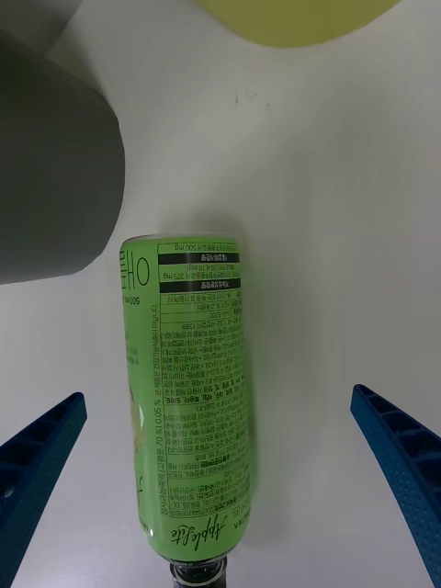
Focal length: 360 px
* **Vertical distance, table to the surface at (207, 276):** 48 millimeters
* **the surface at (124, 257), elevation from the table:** 62 millimeters
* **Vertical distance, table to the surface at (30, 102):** 70 millimeters
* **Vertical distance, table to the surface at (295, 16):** 28 millimeters
